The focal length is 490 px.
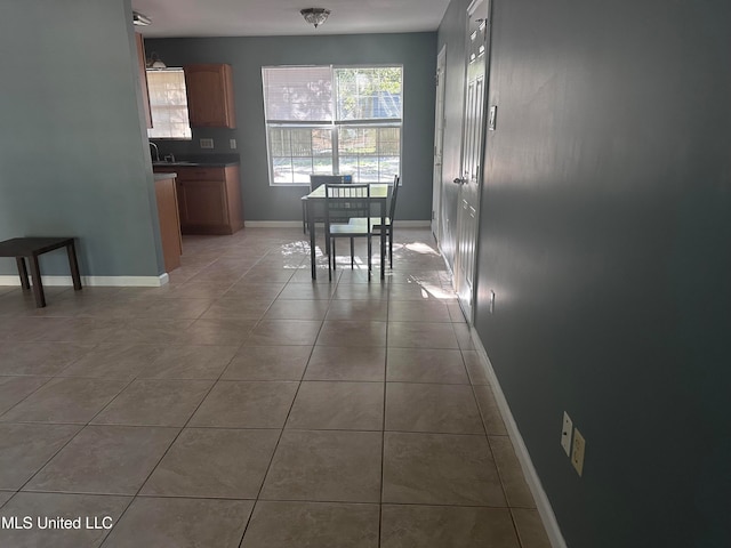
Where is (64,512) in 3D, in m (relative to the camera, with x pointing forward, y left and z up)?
(1.74, 1.06, -0.84)

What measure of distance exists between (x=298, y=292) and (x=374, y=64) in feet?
12.6

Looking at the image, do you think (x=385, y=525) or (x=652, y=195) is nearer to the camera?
(x=652, y=195)

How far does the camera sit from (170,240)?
4.78 meters

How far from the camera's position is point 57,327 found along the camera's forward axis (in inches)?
134

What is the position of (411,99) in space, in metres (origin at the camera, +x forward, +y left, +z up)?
(6.57, -0.62, 2.32)

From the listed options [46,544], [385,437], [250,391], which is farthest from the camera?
[250,391]

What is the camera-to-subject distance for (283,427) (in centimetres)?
221

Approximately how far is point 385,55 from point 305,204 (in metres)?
2.23

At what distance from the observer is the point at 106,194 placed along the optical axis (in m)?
4.14

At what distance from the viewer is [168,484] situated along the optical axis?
6.12ft

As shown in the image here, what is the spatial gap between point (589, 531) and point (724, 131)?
103 centimetres

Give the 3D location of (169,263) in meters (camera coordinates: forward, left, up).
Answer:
(4.77, 1.90, 0.11)

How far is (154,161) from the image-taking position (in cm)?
687

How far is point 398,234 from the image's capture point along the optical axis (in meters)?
6.48

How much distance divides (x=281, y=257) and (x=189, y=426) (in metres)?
3.23

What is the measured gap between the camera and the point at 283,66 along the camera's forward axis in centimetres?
659

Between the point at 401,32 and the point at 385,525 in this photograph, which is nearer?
the point at 385,525

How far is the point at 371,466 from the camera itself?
1944 millimetres

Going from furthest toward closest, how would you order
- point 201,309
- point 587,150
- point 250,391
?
point 201,309 > point 250,391 > point 587,150

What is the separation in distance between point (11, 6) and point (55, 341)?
2647 mm

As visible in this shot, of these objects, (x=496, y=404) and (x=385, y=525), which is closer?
(x=385, y=525)

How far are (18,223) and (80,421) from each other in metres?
2.78
